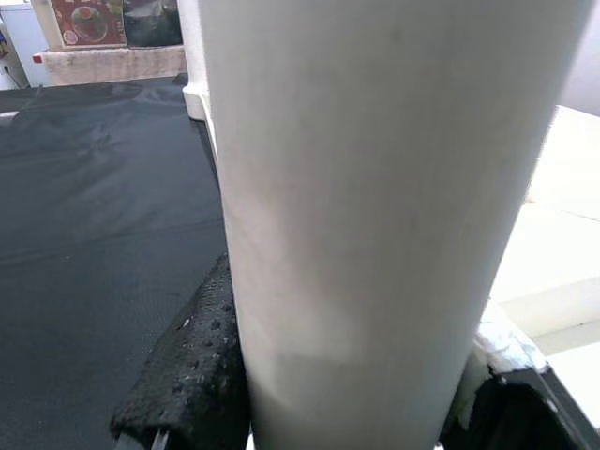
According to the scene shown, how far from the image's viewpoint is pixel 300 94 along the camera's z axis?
0.153 ft

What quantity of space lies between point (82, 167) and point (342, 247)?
0.458m

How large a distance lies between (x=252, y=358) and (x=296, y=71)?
0.042 meters

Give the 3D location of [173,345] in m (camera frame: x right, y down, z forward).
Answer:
(-0.020, 0.019, 0.060)

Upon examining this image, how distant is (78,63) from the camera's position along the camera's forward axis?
3.982ft

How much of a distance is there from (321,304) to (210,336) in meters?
0.019

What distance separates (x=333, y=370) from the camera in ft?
0.180

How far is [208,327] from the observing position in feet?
0.205

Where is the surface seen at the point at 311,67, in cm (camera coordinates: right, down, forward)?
(0.1, -1.9, 4.5)

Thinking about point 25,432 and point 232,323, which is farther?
point 25,432

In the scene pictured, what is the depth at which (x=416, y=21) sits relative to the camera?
0.041 m

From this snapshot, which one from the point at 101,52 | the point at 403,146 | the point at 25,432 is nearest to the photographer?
the point at 403,146

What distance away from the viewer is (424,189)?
0.162 ft

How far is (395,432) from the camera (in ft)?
0.197

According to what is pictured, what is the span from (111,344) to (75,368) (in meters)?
0.020

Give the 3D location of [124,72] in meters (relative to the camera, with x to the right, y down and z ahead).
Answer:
(-0.587, -0.515, 1.271)

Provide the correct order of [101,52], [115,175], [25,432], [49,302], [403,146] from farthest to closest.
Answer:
[101,52] > [115,175] > [49,302] > [25,432] > [403,146]

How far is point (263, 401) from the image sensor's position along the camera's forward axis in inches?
2.47

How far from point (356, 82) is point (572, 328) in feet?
0.818

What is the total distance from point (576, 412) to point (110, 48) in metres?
1.499

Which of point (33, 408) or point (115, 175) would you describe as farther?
point (115, 175)

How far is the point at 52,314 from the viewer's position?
23.9 cm

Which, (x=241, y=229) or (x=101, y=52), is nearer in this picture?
(x=241, y=229)
